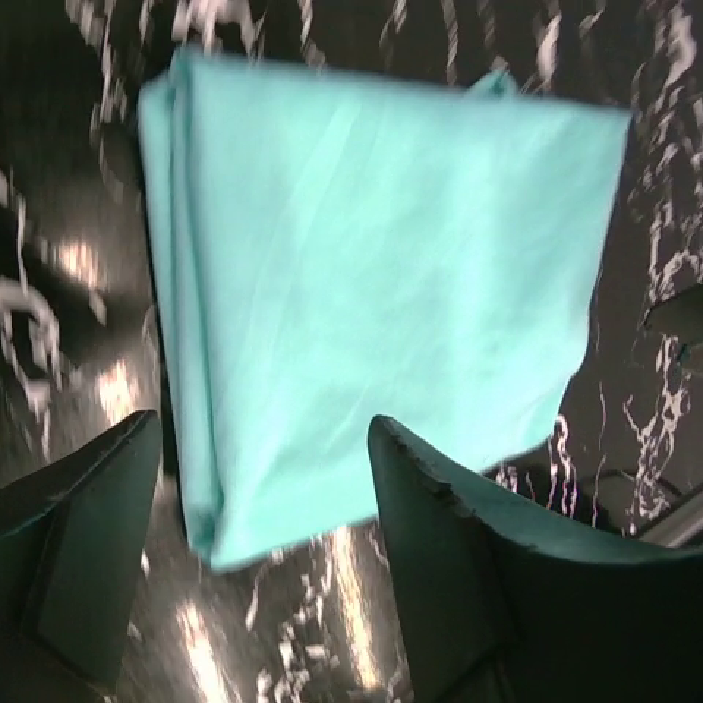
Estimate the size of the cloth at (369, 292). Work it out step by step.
True size ≈ 19.1 cm
Edge pixels: (352, 522), (386, 79)
Apparent size = √((386 - 352)² + (522 - 79)²) = 444 px
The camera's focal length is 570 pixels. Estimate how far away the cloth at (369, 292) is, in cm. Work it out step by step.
Depth = focal length × true size / apparent size = 570 × 19.1 / 444 = 24.5 cm
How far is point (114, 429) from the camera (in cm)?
13.1
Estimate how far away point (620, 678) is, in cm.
5.1
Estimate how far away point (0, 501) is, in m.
0.088
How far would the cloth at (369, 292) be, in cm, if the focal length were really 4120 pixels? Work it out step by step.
Depth = focal length × true size / apparent size = 4120 × 19.1 / 444 = 177.2 cm
